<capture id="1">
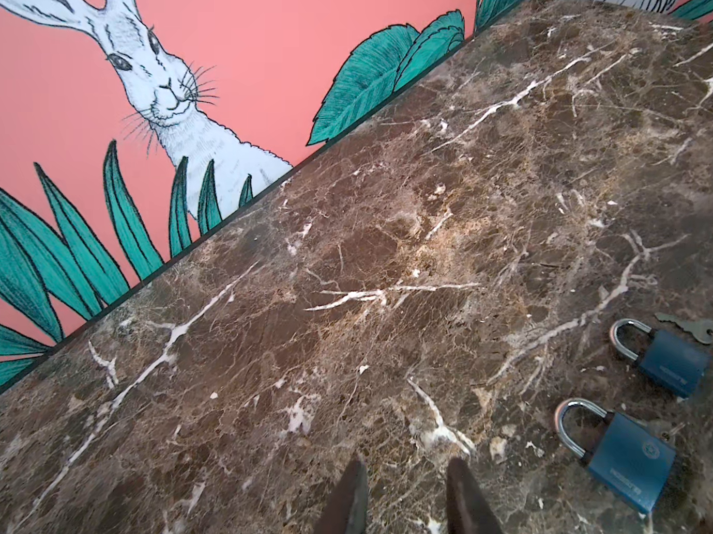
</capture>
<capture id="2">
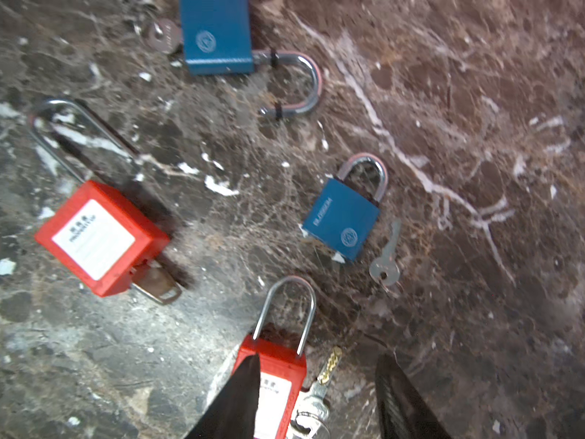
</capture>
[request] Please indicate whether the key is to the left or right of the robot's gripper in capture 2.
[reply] right
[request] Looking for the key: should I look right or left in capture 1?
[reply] right
